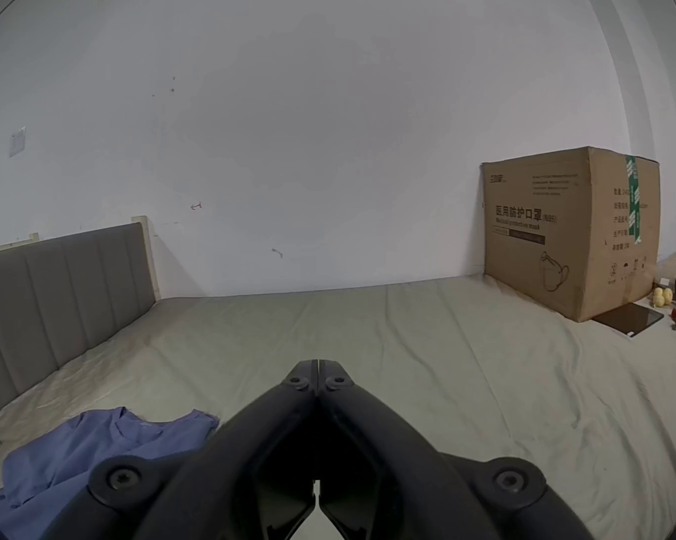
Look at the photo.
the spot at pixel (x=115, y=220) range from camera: 1.021 m
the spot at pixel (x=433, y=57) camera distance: 0.945 m
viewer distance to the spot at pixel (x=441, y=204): 1.123 m
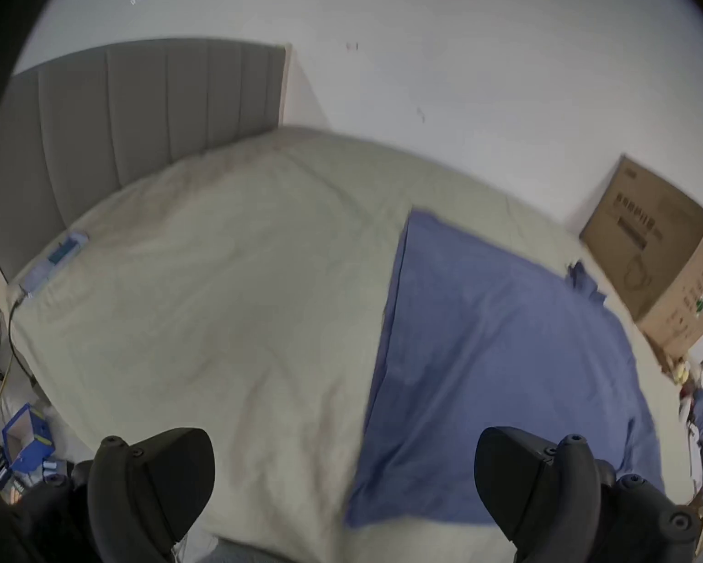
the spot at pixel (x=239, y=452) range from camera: 0.154 m
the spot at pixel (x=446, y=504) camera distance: 0.150 m
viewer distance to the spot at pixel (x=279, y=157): 0.629 m
